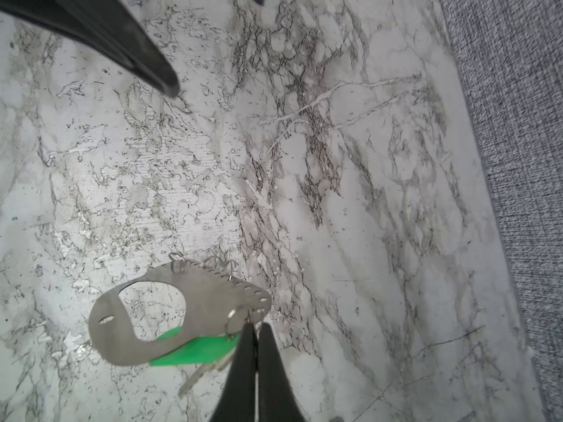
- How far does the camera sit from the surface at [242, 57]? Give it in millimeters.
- roughly 320 millimeters
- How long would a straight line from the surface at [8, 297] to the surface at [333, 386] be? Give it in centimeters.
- roughly 36.1 centimeters
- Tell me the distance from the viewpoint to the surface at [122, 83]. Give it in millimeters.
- roughly 263 millimeters
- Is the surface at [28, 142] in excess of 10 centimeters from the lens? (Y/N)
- Y
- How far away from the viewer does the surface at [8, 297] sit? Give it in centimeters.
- roughly 20.6 centimeters
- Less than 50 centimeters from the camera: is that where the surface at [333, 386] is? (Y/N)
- Y
